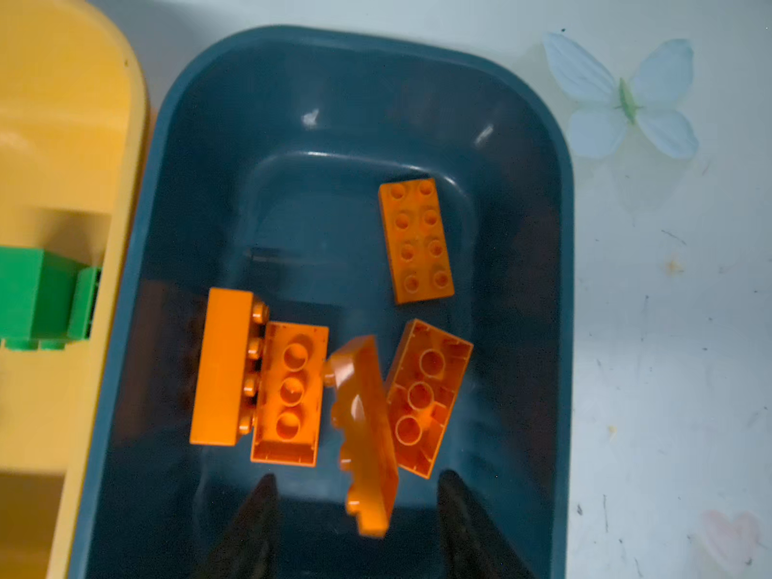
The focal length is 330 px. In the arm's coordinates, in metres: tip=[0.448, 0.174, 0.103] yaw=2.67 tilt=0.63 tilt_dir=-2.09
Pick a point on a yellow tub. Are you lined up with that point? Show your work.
Yellow tub: pixel (17, 99)
Going straight down, the gripper lands at: (346, 430)
Offset right in the image: about -0.174 m
Offset up in the image: about 0.164 m
Image right, in the arm's axes = (cos(yaw), sin(yaw)) = (cos(2.67), sin(2.67)) = (-0.891, 0.454)
Image up, in the arm's axes = (-sin(yaw), cos(yaw)) = (-0.454, -0.891)
Move = offset right * image right + offset up * image up = -0.174 * (-0.891, 0.454) + 0.164 * (-0.454, -0.891) = (0.081, -0.225) m
Target = tip + move = (0.448, 0.174) + (0.081, -0.225) = (0.529, -0.051) m
Length of the move = sqrt(0.081^2 + (-0.225)^2) = 0.239 m
Lined up (within 0.02 m)? 0.239 >= 0.02, so no
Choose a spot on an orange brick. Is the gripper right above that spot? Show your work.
Orange brick: pixel (412, 224)
Going straight down, the gripper lands at: (346, 430)
Offset right in the image: about 0.036 m
Offset up in the image: about 0.103 m
Image right, in the arm's axes = (cos(yaw), sin(yaw)) = (cos(2.67), sin(2.67)) = (-0.891, 0.454)
Image up, in the arm's axes = (-sin(yaw), cos(yaw)) = (-0.454, -0.891)
Move = offset right * image right + offset up * image up = 0.036 * (-0.891, 0.454) + 0.103 * (-0.454, -0.891) = (-0.079, -0.075) m
Target = tip + move = (0.448, 0.174) + (-0.079, -0.075) = (0.369, 0.099) m
Length of the move = sqrt((-0.079)^2 + (-0.075)^2) = 0.109 m
Lined up (within 0.02 m)? 0.109 >= 0.02, so no
